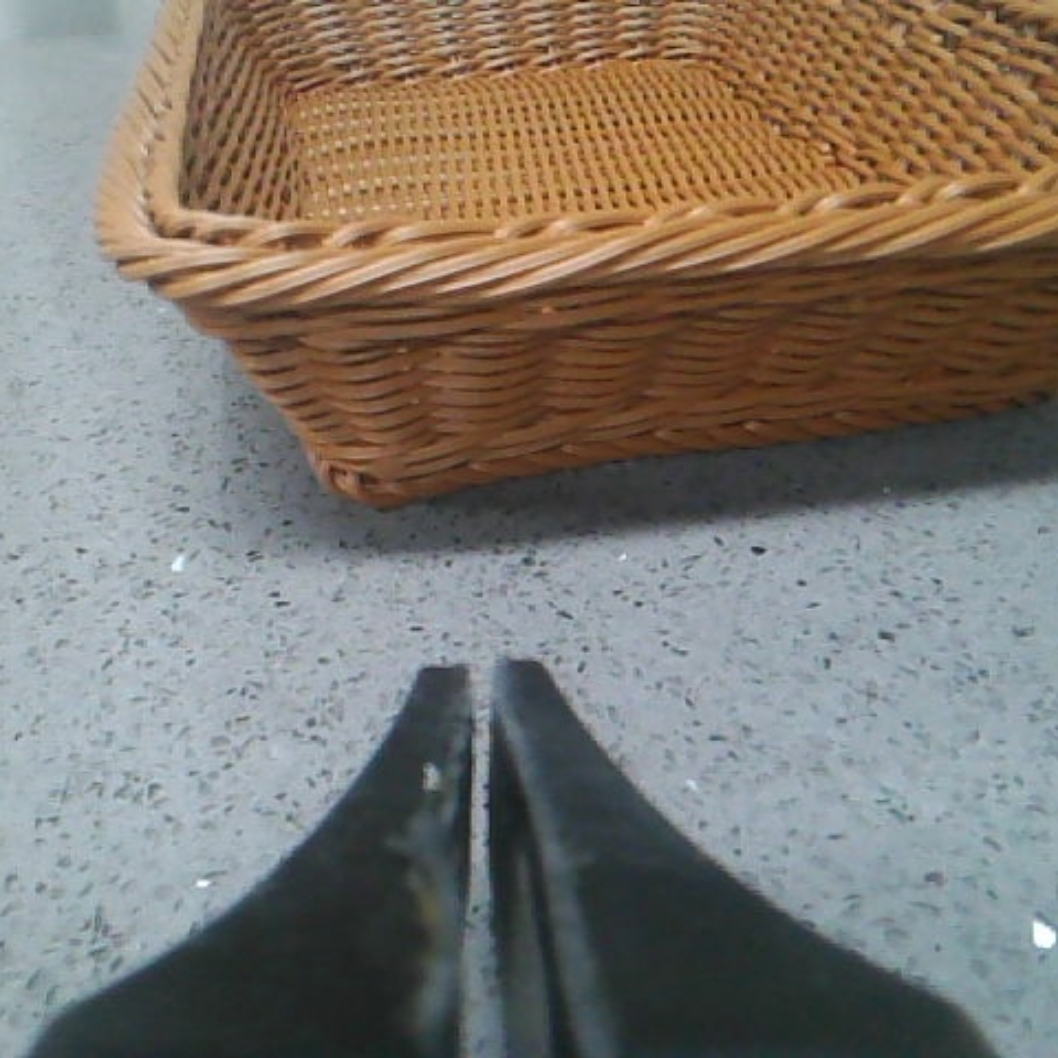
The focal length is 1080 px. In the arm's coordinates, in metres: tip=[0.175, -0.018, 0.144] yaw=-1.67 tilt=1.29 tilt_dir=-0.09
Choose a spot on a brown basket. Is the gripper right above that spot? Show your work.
Brown basket: pixel (499, 236)
Spot straight below the gripper: (463, 986)
Error right in the image ≈ 0.004 m
Error up in the image ≈ 0.085 m
Image right, in the arm's axes = (cos(yaw), sin(yaw)) = (cos(-1.67), sin(-1.67)) = (-0.099, -0.995)
Image up, in the arm's axes = (-sin(yaw), cos(yaw)) = (0.995, -0.099)
Move = error right * image right + error up * image up = 0.004 * (-0.099, -0.995) + 0.085 * (0.995, -0.099) = (0.084, -0.012) m
New position = tip + move = (0.175, -0.018) + (0.084, -0.012) = (0.259, -0.030) m
Distance to move = sqrt(0.084^2 + (-0.012)^2) = 0.085 m
Lined up (within 0.02 m)? 0.085 >= 0.02, so no
